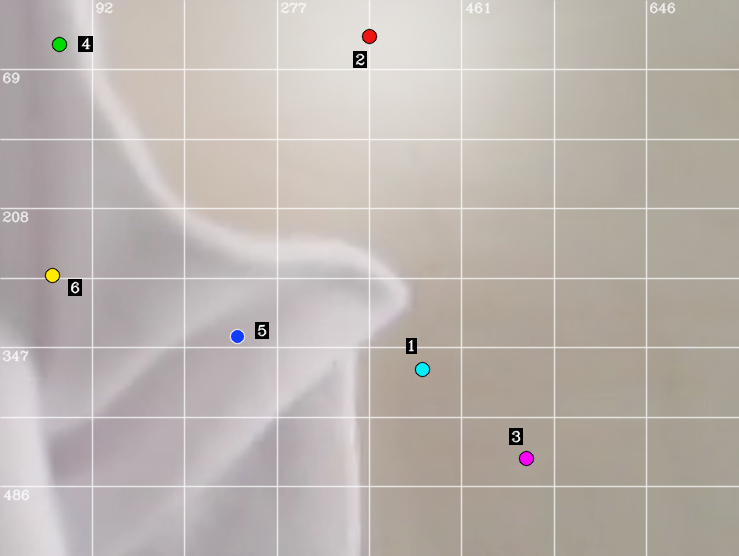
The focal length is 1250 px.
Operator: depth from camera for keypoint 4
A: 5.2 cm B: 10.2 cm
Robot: B
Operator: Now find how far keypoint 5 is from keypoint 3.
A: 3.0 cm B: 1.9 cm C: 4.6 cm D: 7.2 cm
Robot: A
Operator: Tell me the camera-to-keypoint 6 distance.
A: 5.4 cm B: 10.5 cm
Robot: B
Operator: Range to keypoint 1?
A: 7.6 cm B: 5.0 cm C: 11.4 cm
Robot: C
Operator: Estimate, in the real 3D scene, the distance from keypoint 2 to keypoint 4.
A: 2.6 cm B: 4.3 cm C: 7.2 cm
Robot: A
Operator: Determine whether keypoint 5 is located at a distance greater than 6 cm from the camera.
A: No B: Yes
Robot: B
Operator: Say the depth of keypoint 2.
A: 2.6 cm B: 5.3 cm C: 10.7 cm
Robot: C
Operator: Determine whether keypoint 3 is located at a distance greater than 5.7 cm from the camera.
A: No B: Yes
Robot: B
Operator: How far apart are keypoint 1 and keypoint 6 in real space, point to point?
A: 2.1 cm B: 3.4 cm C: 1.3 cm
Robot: B
